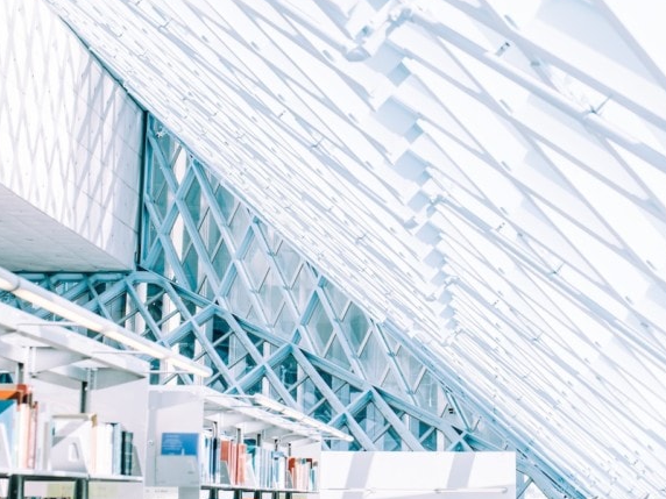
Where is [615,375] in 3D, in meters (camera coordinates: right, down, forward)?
(2.07, 0.92, 8.66)

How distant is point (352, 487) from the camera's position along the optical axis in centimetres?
1635

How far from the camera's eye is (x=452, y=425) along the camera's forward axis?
83.0ft

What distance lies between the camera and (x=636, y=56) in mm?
3502

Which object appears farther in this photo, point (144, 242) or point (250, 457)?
point (144, 242)

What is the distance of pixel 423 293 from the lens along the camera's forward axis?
11.1m

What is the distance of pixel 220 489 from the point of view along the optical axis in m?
7.81

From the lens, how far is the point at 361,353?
25.9m

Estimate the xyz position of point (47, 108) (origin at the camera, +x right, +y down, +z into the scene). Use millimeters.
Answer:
(-4476, -2218, 19480)

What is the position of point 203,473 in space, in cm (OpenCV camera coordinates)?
(-73, 128, 690)

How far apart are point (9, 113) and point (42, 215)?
7.94 ft

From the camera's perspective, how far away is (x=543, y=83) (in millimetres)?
4057

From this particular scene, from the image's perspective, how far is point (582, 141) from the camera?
4.75m

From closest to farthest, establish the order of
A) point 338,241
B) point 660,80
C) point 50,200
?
1. point 660,80
2. point 338,241
3. point 50,200

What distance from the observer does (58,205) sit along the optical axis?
20.5m

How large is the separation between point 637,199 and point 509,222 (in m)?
2.16

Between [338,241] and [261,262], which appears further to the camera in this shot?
[261,262]

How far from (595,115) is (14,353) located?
9.31 ft

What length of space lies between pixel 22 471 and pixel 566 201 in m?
2.60

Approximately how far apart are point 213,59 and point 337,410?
1663 cm

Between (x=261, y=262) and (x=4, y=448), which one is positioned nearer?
(x=4, y=448)

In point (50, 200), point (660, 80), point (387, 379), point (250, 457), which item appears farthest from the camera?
point (387, 379)

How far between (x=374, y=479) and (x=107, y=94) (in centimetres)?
1004
